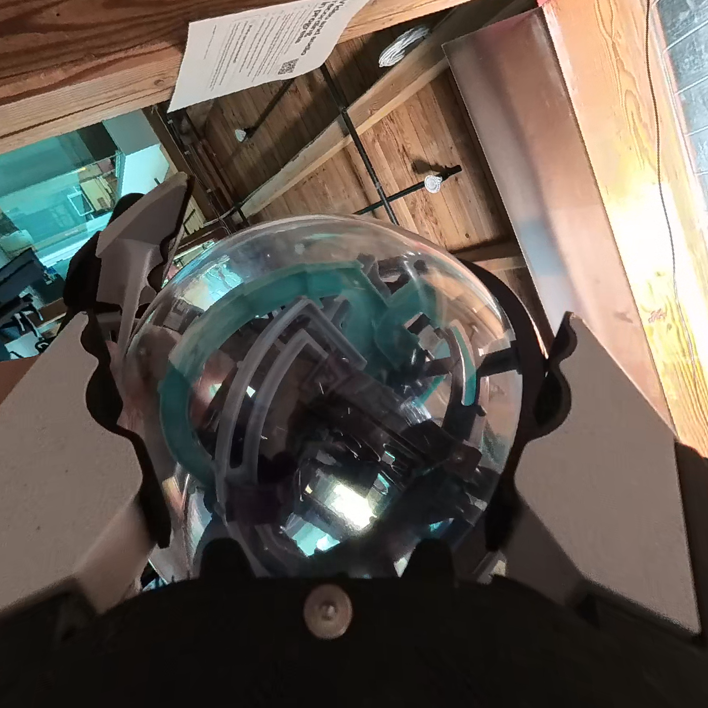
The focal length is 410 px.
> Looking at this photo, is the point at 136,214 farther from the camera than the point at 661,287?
no
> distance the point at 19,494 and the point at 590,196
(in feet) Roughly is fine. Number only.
7
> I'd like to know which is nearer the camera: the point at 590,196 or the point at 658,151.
point at 658,151
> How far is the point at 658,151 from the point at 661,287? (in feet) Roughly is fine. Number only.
2
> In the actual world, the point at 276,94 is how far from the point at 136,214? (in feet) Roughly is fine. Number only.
14
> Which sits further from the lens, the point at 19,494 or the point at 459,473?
point at 459,473
